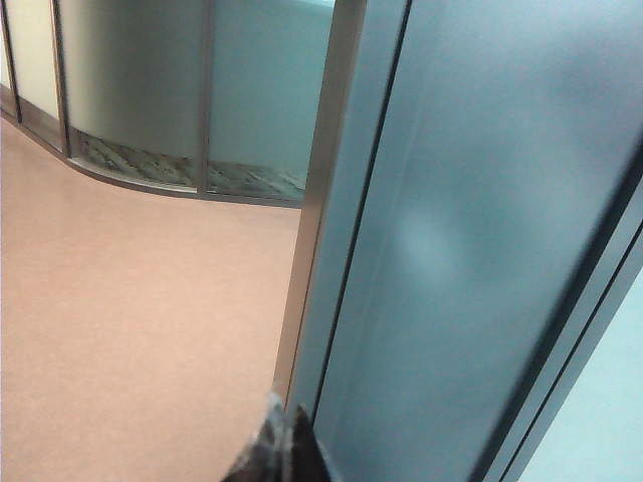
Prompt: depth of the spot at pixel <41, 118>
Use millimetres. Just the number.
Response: 2936

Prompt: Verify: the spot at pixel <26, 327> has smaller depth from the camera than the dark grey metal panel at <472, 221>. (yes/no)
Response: no

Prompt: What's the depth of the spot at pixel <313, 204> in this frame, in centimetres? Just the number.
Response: 37.3

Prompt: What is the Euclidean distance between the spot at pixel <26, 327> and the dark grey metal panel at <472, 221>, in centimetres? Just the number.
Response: 175.7

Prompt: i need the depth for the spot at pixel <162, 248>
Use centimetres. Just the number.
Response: 223.5

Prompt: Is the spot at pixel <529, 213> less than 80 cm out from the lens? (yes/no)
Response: yes

